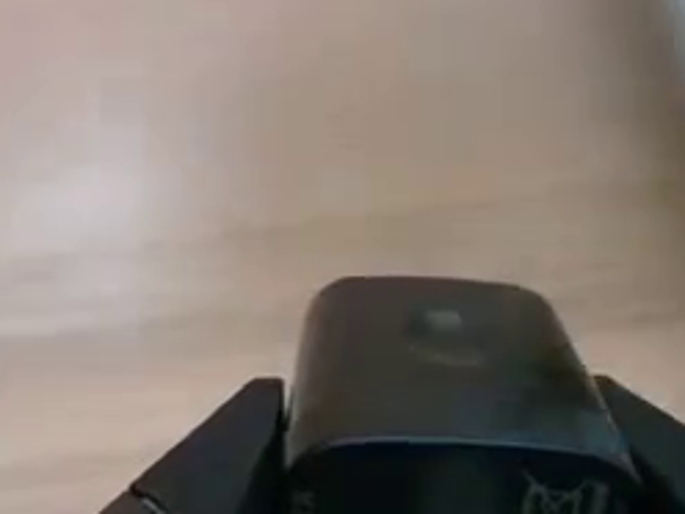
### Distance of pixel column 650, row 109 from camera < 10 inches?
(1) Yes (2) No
(1) Yes

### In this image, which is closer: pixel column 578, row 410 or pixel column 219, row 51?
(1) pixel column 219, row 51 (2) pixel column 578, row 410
(2) pixel column 578, row 410

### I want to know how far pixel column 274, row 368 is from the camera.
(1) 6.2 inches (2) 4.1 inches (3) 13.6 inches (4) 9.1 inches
(1) 6.2 inches

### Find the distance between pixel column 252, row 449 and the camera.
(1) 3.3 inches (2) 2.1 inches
(1) 3.3 inches

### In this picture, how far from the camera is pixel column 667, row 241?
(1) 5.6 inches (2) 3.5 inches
(1) 5.6 inches

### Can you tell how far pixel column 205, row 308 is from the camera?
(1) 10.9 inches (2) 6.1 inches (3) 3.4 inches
(2) 6.1 inches

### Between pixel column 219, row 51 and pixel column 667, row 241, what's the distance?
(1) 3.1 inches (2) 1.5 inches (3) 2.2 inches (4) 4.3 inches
(1) 3.1 inches

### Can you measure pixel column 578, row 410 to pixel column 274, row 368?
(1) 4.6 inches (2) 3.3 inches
(2) 3.3 inches

